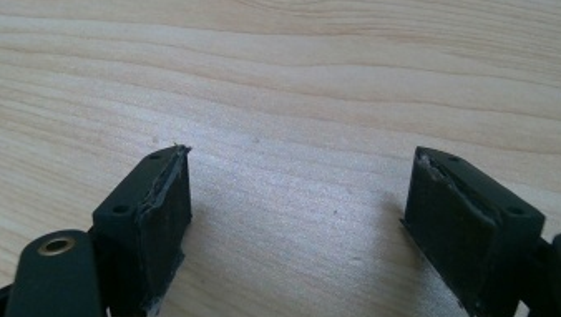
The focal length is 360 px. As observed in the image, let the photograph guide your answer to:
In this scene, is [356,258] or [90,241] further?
[356,258]

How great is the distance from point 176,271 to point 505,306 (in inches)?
2.98

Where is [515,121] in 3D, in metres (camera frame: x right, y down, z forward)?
(0.080, -0.012, 0.124)

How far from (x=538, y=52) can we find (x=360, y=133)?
82 millimetres

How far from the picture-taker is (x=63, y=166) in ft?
0.367

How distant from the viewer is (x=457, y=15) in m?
0.150

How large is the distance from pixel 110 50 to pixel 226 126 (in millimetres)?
58

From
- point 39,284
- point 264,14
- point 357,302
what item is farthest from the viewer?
point 264,14

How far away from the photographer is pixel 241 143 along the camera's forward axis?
11.8 centimetres

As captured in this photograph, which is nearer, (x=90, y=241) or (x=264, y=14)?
(x=90, y=241)

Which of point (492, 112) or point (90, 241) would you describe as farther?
point (492, 112)

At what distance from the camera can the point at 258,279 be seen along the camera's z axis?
9.7 centimetres

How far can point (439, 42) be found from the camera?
0.142 metres

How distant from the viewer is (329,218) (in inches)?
4.18

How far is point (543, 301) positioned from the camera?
0.205 ft

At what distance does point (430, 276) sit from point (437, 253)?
2.2cm

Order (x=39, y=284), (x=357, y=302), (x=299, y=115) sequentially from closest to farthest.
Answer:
(x=39, y=284)
(x=357, y=302)
(x=299, y=115)

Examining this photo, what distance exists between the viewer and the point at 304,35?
0.142 meters

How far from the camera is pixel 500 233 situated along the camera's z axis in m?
0.064

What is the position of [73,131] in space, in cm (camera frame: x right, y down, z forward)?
(-6.9, -0.9, 11.8)

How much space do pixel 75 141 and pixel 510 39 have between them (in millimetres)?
165

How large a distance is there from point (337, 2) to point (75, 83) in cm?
10.8

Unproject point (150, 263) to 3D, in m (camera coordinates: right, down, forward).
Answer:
(-0.025, 0.020, 0.067)
